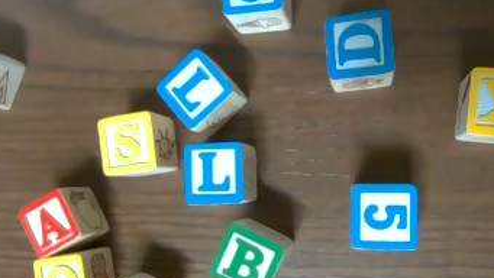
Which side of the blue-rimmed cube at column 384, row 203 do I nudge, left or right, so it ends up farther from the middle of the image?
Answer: left
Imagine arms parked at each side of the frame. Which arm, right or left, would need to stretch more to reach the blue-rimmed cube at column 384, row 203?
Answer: left
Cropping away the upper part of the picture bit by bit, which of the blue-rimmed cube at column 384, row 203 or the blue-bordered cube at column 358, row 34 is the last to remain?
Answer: the blue-rimmed cube
